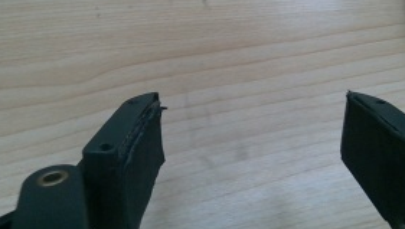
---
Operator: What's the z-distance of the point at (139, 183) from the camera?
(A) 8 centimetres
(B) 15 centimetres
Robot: A
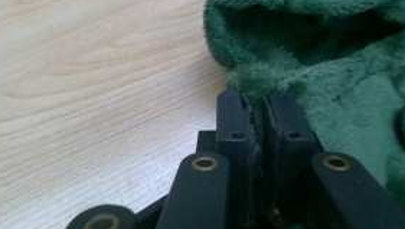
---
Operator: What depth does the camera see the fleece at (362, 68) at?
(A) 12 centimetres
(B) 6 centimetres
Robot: A
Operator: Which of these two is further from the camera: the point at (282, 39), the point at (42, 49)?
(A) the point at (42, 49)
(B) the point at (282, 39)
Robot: A
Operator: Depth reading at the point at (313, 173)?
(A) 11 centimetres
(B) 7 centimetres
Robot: B
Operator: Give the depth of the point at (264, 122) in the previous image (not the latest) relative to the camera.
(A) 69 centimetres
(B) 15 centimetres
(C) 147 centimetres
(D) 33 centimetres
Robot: B
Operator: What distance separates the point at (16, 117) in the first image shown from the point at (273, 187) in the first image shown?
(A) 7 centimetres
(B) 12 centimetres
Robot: B
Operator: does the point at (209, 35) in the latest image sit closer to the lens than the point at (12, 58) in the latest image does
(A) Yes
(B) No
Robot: A
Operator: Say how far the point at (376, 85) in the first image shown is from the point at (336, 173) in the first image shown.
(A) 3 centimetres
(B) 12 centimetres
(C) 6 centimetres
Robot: C
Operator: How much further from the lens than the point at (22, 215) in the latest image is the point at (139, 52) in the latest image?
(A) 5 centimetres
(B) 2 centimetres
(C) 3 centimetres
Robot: C
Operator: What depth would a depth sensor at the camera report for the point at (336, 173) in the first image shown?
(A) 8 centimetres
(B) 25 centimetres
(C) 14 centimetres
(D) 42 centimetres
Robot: C
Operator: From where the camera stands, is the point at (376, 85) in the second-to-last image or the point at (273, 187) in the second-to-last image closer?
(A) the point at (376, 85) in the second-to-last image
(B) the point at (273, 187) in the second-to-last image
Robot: B
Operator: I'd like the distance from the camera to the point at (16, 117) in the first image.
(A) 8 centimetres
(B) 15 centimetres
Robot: B
